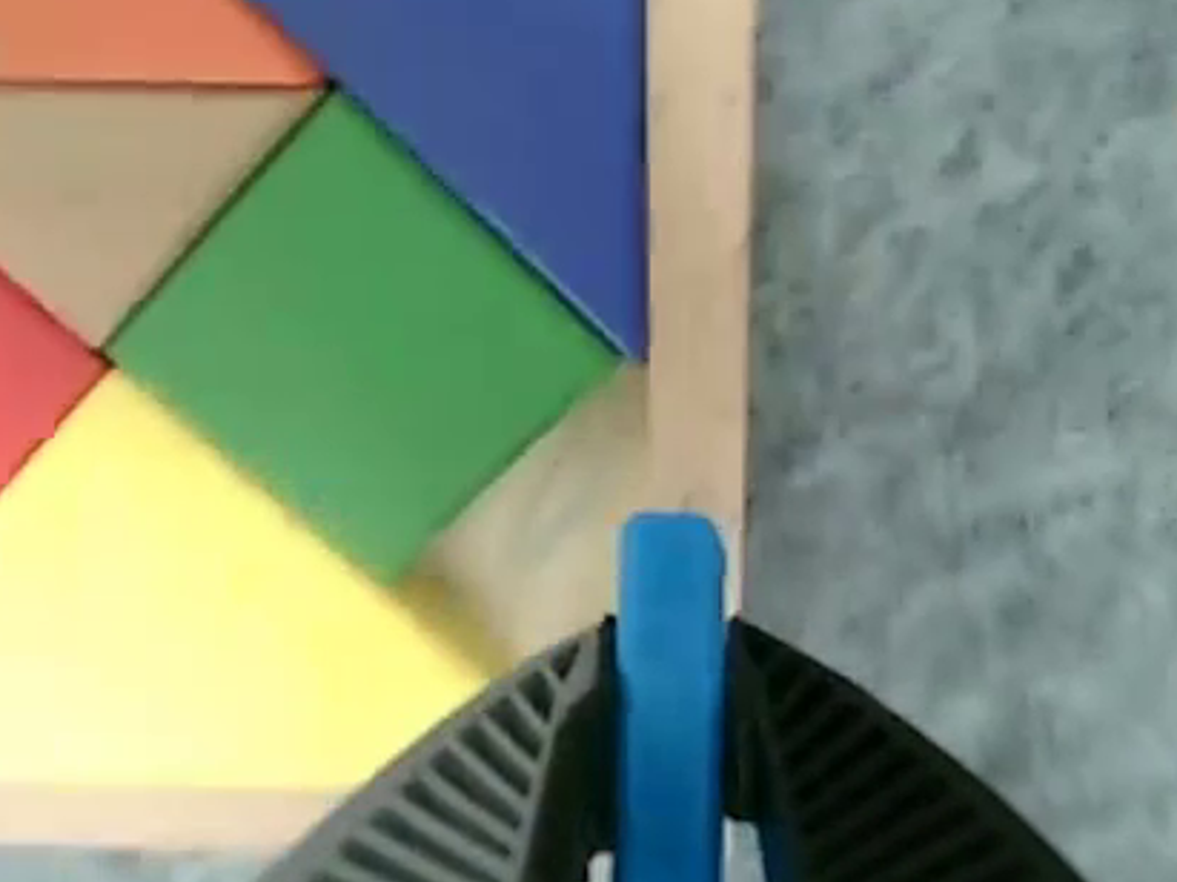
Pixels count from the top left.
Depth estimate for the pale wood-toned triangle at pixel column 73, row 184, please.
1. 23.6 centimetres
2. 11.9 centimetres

2

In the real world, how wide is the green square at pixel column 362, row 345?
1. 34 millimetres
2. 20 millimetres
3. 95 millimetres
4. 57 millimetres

1

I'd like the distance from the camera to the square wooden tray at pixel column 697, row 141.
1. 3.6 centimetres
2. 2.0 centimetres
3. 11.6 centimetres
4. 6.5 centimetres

3

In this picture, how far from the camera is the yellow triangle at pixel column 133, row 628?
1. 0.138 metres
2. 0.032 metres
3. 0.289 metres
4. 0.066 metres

1

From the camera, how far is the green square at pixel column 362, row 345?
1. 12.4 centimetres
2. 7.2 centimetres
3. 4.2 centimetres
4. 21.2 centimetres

1

